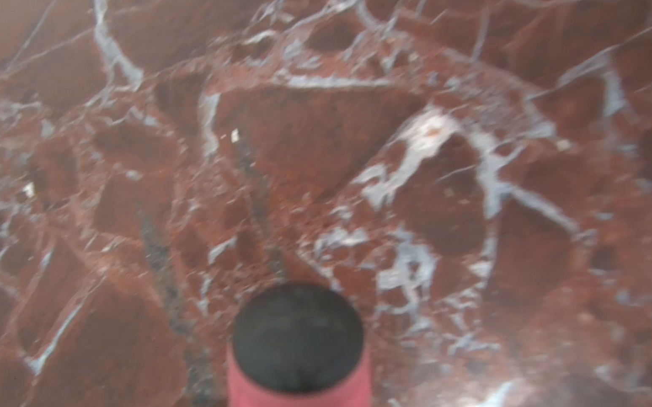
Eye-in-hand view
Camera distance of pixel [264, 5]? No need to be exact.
About 14 centimeters.

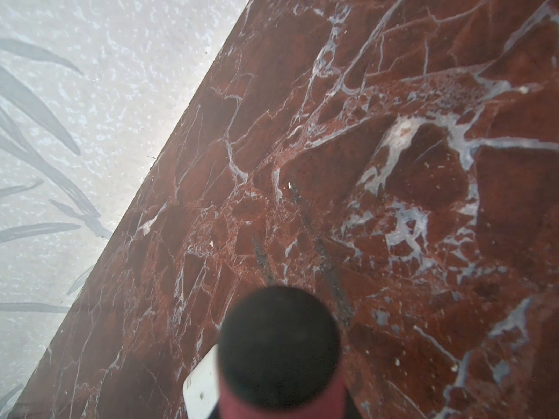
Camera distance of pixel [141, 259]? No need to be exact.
About 33 centimeters.

